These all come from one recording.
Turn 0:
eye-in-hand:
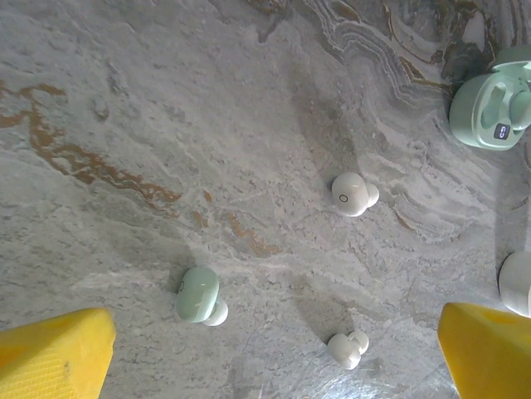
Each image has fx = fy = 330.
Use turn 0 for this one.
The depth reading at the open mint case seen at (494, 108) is 18 cm.
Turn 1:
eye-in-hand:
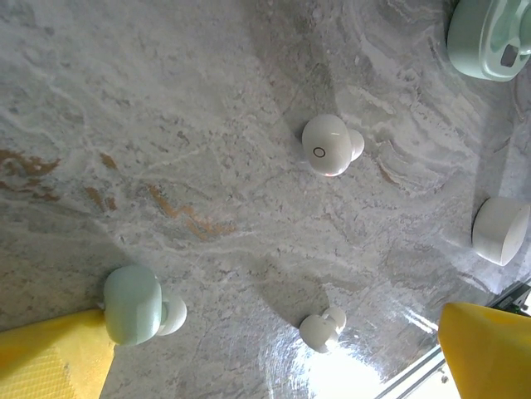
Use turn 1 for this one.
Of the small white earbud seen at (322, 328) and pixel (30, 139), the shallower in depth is pixel (30, 139).
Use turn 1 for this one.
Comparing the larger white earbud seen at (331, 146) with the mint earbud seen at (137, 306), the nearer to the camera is the mint earbud.
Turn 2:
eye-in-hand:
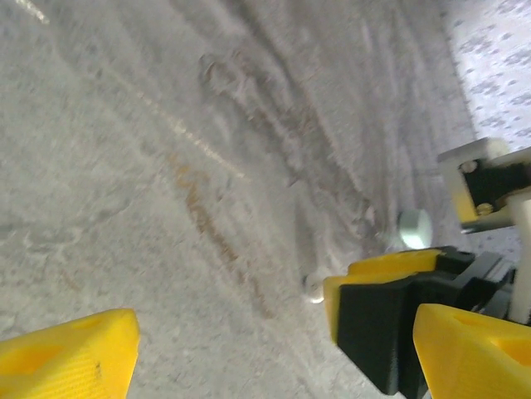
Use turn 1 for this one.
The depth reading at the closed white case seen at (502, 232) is 23 cm.
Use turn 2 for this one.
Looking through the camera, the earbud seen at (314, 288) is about 25 cm away.
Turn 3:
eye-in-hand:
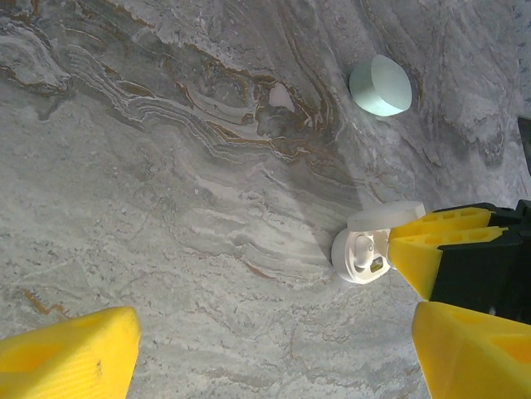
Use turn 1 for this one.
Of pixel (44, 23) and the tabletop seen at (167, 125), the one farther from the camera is the tabletop seen at (167, 125).
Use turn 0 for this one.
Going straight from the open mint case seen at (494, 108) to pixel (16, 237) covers 23 cm.
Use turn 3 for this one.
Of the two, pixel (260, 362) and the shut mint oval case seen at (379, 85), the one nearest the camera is pixel (260, 362).
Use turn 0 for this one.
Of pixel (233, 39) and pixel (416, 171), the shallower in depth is pixel (233, 39).
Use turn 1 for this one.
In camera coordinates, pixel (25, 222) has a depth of 7 cm.
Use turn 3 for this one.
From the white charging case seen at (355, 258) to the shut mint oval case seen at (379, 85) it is 13 cm.
